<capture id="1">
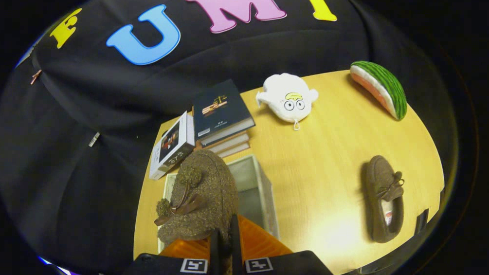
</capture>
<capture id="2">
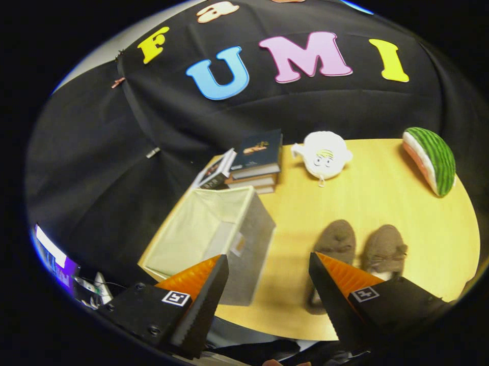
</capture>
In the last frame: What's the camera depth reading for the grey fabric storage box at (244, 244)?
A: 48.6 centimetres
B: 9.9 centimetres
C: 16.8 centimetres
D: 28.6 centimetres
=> D
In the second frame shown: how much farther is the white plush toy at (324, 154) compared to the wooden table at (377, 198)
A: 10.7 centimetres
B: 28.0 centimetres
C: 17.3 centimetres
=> A
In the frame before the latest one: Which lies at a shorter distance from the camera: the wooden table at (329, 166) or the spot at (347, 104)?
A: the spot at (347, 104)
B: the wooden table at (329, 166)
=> B
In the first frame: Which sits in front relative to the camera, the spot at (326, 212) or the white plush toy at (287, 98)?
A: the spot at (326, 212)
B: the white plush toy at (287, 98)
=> A
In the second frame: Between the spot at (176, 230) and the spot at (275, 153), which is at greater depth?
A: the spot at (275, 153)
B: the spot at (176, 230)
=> A
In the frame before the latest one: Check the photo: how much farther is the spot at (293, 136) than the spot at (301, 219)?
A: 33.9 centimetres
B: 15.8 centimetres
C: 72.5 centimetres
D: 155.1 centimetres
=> B
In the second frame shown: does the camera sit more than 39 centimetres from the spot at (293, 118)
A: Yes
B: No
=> A
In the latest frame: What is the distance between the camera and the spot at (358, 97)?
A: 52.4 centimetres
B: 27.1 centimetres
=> A
